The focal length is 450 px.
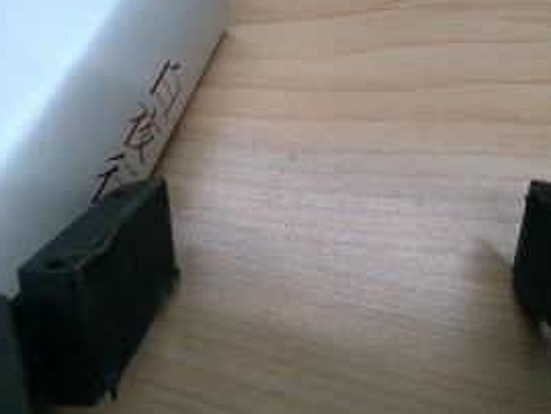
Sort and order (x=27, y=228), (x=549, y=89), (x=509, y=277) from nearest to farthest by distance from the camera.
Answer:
(x=27, y=228) < (x=509, y=277) < (x=549, y=89)

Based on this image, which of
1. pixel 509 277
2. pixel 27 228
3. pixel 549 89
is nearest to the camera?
pixel 27 228

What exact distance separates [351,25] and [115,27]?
0.077 m

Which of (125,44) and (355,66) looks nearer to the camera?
(125,44)

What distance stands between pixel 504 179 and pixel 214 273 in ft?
0.252

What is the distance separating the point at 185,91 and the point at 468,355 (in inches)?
3.57

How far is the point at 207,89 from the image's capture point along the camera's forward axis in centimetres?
12.7

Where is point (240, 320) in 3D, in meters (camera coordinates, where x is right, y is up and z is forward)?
(-0.007, -0.025, 0.099)

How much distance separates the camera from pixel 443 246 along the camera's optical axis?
4.08 inches

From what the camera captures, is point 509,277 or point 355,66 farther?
point 355,66

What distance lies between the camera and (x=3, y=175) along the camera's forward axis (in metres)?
0.073

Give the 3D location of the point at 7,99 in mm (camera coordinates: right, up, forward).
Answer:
(-46, 19, 79)

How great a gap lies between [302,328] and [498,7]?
0.395ft

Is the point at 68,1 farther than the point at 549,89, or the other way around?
the point at 549,89

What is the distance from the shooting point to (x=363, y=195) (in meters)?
0.111

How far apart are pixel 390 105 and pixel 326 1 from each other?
46 millimetres

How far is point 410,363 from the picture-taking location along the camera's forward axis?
0.093 meters

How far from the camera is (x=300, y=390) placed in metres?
0.092

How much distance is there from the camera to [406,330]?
9.6 centimetres

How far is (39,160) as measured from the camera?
0.251ft

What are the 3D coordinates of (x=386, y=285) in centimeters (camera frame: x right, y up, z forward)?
(2.5, -1.8, 10.0)

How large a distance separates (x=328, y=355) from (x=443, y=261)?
0.035 meters

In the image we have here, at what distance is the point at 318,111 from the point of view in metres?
0.123
